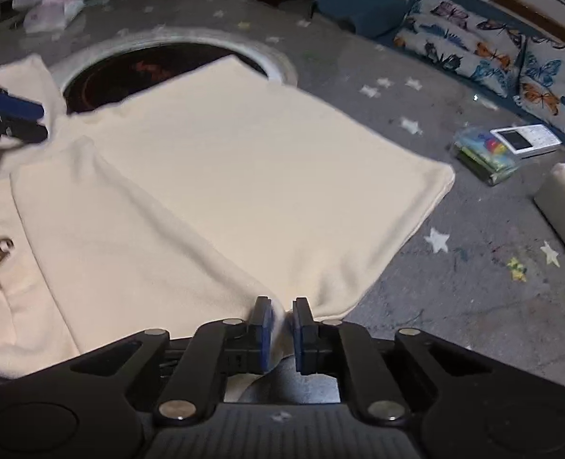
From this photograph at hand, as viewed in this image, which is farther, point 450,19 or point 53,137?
point 450,19

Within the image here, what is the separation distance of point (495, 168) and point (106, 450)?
0.356 meters

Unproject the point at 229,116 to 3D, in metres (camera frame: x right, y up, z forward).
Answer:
(-0.048, 0.102, 0.307)

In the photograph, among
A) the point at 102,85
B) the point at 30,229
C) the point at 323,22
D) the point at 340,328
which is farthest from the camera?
the point at 323,22

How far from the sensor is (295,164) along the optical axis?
273 millimetres

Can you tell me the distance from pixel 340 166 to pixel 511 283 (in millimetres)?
166

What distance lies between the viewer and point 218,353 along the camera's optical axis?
0.079 m

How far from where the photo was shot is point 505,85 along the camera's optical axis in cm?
135.4

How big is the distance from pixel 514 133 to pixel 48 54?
0.654 metres

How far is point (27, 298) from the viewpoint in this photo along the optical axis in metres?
0.160

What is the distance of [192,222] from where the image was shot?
0.727ft

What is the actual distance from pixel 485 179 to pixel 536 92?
1.563 metres

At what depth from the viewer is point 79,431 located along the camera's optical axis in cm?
4.5

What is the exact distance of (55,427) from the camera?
4.4 centimetres

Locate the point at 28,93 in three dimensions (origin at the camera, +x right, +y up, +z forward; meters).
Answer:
(-0.295, 0.156, 0.312)

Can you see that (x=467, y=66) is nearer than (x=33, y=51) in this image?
No

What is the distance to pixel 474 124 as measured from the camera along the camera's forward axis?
384 millimetres

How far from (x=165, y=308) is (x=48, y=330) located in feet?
0.221

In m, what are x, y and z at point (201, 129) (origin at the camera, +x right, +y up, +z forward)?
(-0.070, 0.086, 0.290)

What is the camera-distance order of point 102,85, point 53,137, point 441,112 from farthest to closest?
point 441,112
point 102,85
point 53,137

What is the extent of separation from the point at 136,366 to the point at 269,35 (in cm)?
51.6

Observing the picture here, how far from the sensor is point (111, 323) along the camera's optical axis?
0.543 feet

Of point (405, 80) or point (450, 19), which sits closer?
point (405, 80)
